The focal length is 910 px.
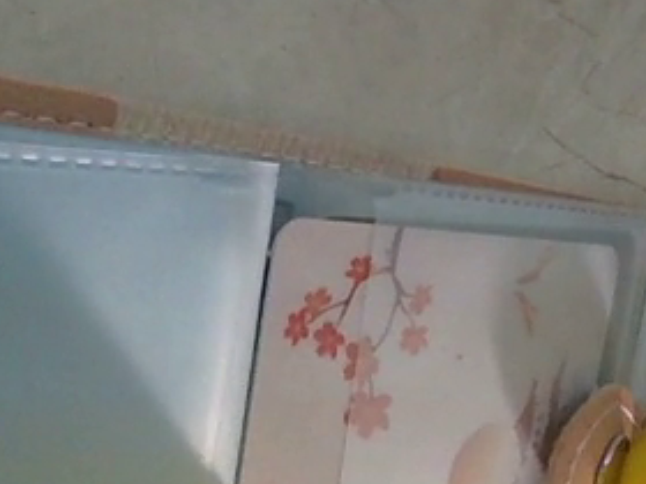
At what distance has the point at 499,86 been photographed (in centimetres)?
11.2

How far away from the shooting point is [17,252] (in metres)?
0.067

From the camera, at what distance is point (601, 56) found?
0.397ft

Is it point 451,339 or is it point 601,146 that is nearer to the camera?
point 451,339

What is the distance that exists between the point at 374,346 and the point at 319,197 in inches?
0.68

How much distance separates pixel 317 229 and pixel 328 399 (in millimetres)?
18

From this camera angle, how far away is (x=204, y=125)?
92 mm

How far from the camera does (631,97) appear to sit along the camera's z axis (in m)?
0.126

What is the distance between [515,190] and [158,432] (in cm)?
5.8

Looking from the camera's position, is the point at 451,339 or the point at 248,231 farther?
the point at 451,339

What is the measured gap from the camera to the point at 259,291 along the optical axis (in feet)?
0.277

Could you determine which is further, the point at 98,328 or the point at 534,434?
the point at 534,434

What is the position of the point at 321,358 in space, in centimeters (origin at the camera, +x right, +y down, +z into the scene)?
(0.0, 1.2, 9.1)

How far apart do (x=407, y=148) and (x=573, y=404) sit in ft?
0.135

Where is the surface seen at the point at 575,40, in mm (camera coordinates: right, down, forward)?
(33, -26, 118)

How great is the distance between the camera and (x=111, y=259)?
7.3 cm

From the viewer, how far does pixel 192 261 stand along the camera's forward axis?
7.8 cm

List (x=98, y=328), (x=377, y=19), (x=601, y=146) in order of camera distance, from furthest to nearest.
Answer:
(x=601, y=146), (x=377, y=19), (x=98, y=328)

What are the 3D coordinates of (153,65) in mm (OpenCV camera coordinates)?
(-16, -17, 88)

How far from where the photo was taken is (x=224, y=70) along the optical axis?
92 mm

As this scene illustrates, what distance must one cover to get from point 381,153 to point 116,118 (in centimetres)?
3.2

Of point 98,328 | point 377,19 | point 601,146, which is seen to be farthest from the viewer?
point 601,146
